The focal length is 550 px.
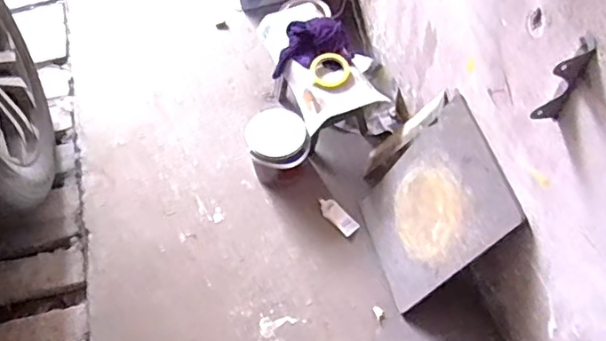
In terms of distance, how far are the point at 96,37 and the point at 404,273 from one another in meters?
1.356

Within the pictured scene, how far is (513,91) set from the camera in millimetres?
960

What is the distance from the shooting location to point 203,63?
181.7 cm

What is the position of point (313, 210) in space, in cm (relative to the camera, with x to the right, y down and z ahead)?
(2.8, 10.9, 148.2)

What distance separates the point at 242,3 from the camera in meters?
1.912

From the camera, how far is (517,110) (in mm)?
956

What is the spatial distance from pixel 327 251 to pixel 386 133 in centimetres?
37.9

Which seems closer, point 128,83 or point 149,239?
point 149,239

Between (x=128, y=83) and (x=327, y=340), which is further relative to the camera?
(x=128, y=83)

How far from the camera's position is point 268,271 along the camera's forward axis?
140.6 centimetres

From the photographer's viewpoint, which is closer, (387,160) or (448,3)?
(448,3)

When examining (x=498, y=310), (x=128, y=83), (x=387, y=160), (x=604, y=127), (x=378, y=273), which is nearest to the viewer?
(x=604, y=127)

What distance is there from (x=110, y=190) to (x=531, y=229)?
1108 mm

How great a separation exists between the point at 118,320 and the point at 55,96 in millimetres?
837

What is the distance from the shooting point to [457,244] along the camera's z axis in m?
1.148

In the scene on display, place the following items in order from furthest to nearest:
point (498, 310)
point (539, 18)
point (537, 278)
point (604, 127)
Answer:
point (498, 310) > point (537, 278) > point (539, 18) > point (604, 127)

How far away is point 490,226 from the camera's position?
1072 millimetres

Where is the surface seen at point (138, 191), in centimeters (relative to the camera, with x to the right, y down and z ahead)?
(-46.3, 5.9, 154.2)

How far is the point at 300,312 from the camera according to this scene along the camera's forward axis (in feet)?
4.421

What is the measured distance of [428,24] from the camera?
4.099ft

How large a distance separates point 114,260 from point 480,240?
921 mm

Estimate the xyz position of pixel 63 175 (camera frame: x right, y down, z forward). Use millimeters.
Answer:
(-719, 15, 1649)

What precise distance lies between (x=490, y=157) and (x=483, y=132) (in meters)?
0.052
